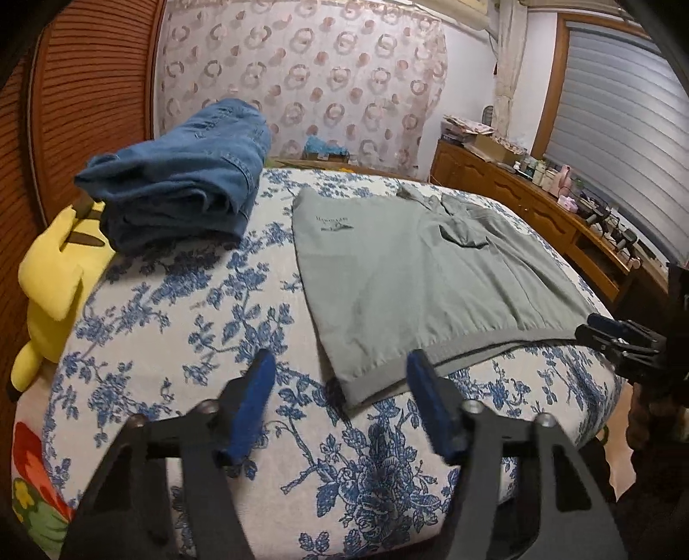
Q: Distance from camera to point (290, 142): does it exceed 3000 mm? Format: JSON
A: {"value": false}
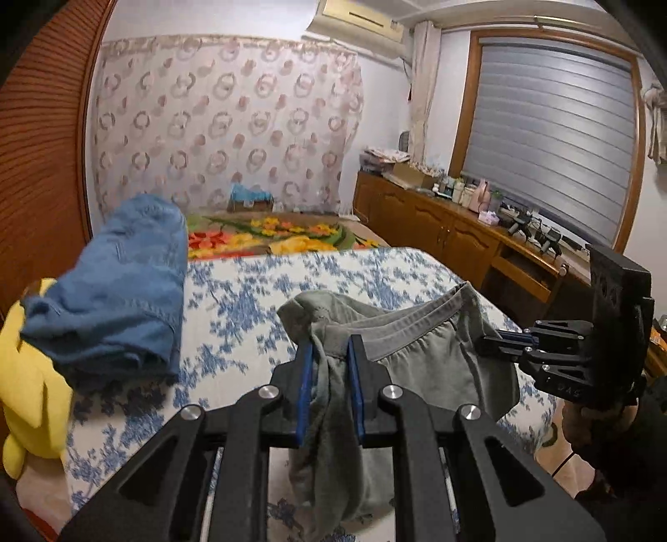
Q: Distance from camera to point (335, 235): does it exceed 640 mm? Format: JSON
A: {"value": true}
